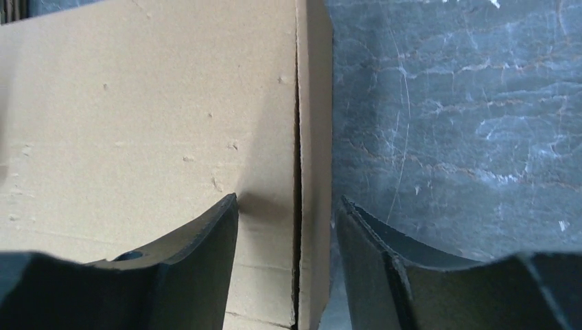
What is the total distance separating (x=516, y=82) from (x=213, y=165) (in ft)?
0.556

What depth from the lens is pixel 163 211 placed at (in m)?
0.168

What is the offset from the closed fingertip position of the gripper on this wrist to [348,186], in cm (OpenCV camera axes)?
(4.0, -0.3, 4.4)

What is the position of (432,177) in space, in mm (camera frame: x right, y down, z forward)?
(85, 7, 176)

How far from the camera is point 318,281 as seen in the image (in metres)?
0.157

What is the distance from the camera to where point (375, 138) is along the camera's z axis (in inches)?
7.37

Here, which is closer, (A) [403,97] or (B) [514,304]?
(B) [514,304]

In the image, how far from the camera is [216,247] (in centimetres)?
10.4

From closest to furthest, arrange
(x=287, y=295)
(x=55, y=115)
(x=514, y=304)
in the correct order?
(x=514, y=304) < (x=287, y=295) < (x=55, y=115)

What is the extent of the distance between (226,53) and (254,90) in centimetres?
2.7

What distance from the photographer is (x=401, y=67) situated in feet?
0.592

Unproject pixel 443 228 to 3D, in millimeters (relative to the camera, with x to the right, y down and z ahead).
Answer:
(91, 37, 174)

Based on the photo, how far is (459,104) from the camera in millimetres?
170

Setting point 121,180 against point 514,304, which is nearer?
point 514,304

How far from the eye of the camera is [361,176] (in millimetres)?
191

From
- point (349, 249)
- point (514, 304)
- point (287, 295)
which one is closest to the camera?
point (514, 304)

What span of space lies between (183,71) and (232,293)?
0.122 metres

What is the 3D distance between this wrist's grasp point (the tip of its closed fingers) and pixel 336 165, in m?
0.060

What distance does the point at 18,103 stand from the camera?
0.706 ft

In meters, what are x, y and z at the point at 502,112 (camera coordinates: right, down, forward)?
(0.118, -0.030, 0.163)

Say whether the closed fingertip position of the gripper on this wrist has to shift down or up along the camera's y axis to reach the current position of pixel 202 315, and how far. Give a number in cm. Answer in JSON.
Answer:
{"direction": "down", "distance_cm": 2.8}

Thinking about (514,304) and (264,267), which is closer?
(514,304)

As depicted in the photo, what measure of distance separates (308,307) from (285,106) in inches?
3.78

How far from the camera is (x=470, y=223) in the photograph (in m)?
0.169

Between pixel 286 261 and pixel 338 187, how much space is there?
0.236ft

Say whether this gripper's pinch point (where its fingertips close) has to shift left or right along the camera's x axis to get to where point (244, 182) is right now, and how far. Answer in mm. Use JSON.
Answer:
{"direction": "left", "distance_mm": 21}

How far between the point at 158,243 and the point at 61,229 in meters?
0.164
